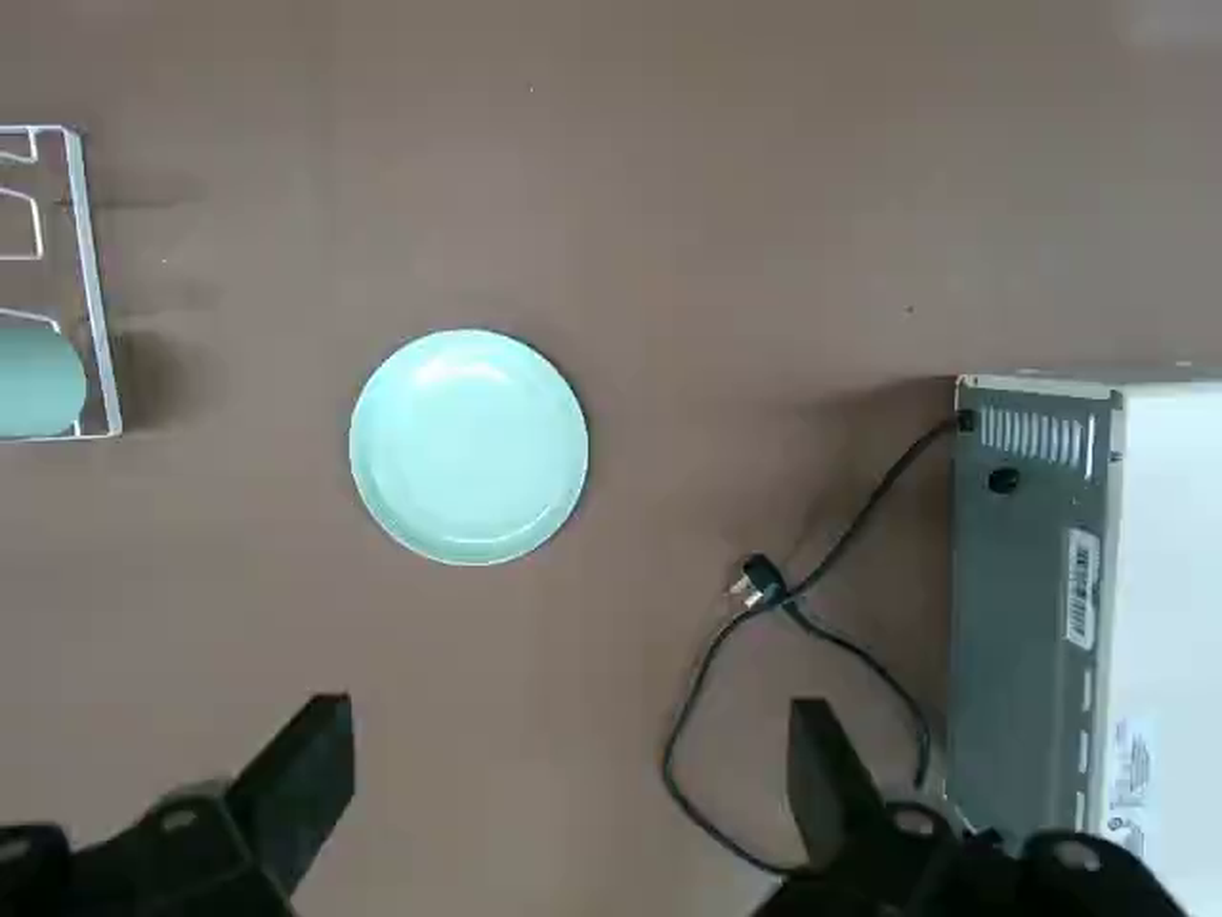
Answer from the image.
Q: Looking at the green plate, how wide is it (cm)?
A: about 19 cm
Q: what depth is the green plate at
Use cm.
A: about 59 cm
